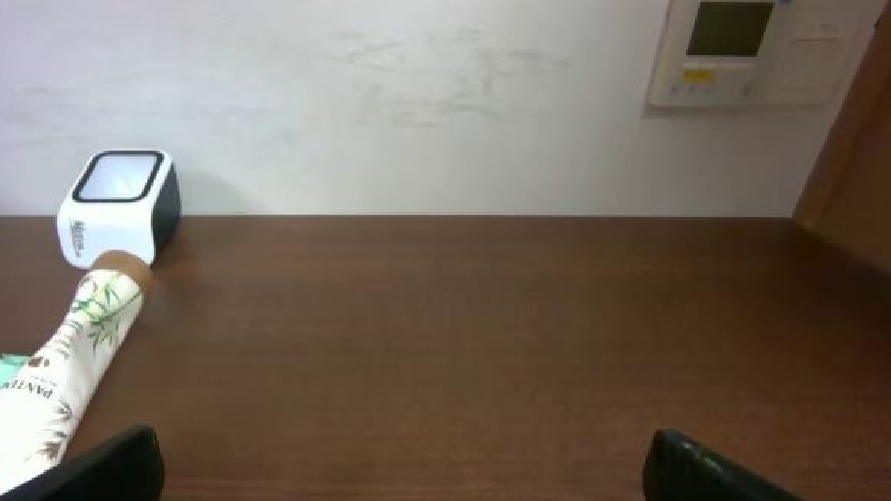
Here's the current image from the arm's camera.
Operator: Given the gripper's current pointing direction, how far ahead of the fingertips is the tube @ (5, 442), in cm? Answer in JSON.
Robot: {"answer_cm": 13.4}
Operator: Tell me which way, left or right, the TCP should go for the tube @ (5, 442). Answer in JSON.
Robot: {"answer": "left"}
